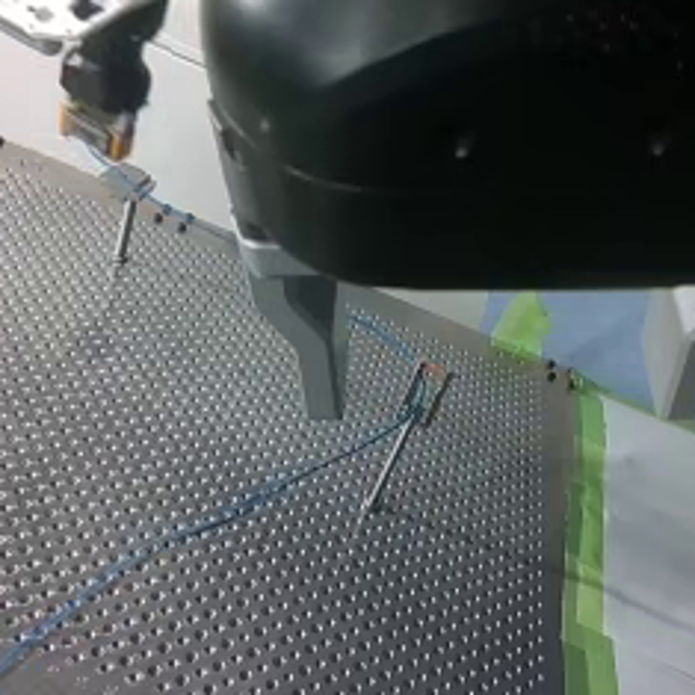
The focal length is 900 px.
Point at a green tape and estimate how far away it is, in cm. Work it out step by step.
Location: (521, 332)
Endpoints: (503, 316), (547, 332)
Span in the image = √((547 - 503)² + (332 - 316)²) = 47 px
True span ≈ 6.5 cm
Distance = focal length × true span / span in the image = 900 × 6.5 / 47 = 124.5 cm
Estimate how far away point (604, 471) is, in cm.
103.3
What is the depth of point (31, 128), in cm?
122.0
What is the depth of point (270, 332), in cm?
99.5
